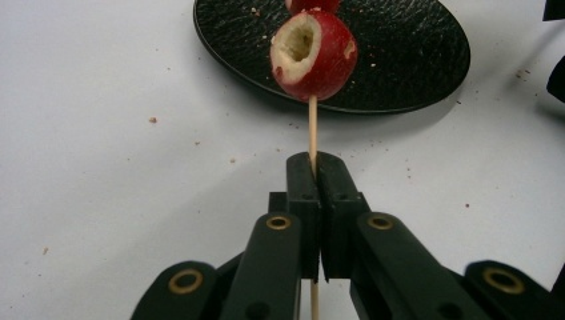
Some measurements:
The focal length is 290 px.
> Tell me how wide the glossy red fruit at (x=312, y=43) is. Spell it out.
three centimetres
> Give me the direct distance from the thin wooden skewer at (x=312, y=102) to the black plate at (x=411, y=70). Spell it out.
fourteen centimetres
> Tell me how far into the scene the black plate at (x=411, y=70) sits, measured from the camera. Spell it out.
twenty-one centimetres
> How far from the camera would you say the glossy red fruit at (x=312, y=43) is? Spell it out.
nine centimetres
